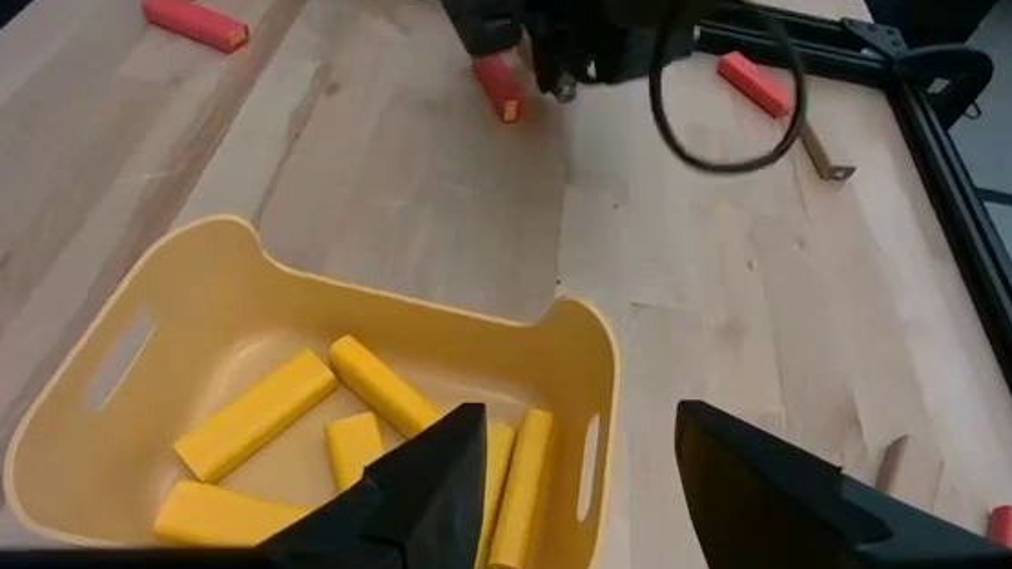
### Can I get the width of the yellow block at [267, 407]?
Roughly 2.6 cm

